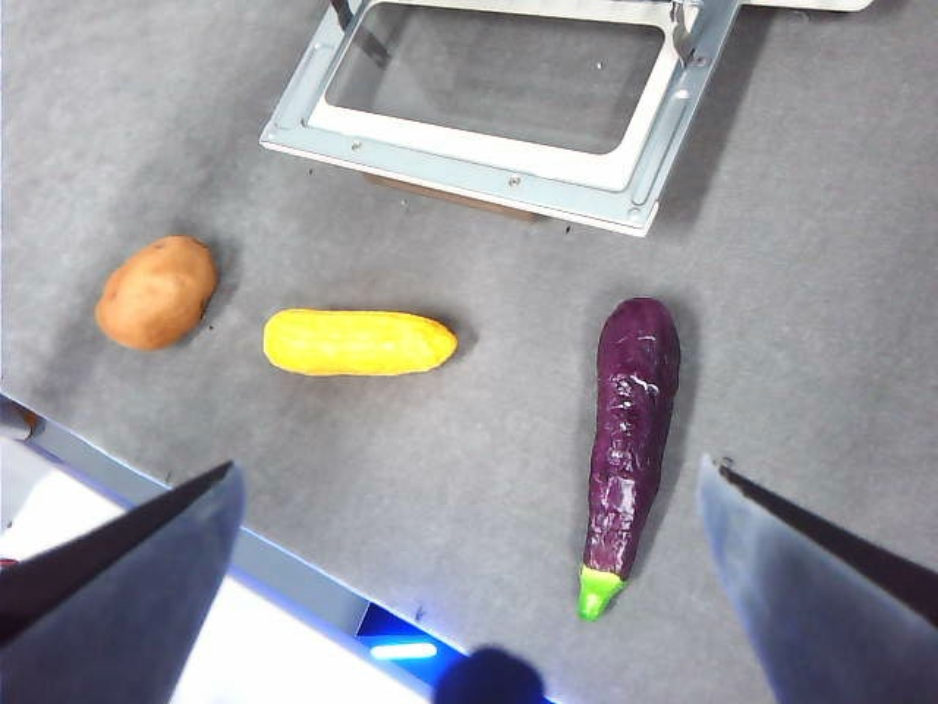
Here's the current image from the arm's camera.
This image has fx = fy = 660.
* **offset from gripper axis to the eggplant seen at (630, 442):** 7.6 cm right / 9.0 cm down
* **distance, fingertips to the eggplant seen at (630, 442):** 21.2 cm
